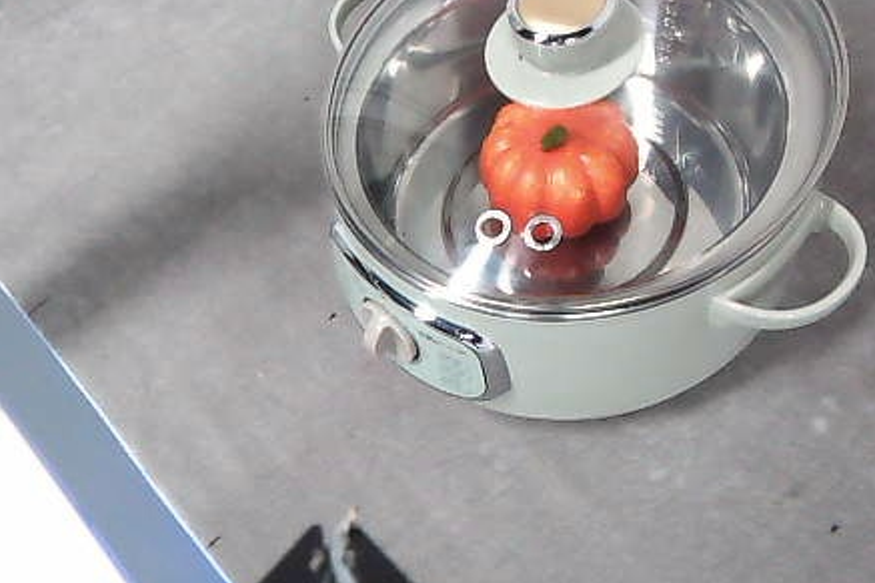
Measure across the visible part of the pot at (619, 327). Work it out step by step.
Physical size ≈ 22.5 cm
Edge pixels: (332, 187), (839, 133)
Size in pixels = √((839 − 332)² + (187 − 133)²) = 510 px
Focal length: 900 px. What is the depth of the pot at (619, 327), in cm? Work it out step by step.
Depth = focal length × physical size ÷ size in pixels = 900 × 22.5 ÷ 510 = 39.7 cm
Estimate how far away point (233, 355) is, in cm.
57.3
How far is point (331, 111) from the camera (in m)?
0.47
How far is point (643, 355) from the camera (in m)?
0.42
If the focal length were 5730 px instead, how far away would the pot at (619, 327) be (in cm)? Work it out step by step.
Depth = focal length × physical size ÷ size in pixels = 5730 × 22.5 ÷ 510 = 252.8 cm
